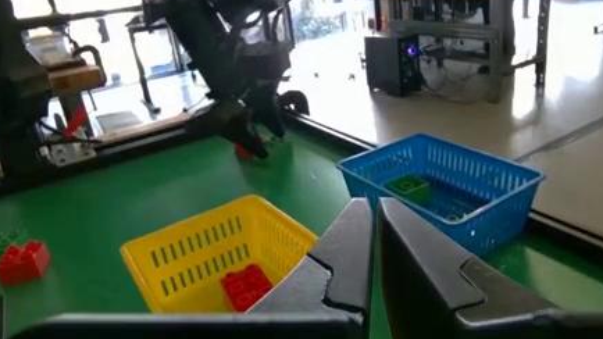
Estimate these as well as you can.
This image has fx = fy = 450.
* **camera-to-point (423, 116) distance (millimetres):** 3067
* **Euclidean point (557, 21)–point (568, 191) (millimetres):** 2975
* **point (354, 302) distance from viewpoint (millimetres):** 62
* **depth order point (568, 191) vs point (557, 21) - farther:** point (557, 21)
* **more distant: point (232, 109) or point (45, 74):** point (45, 74)
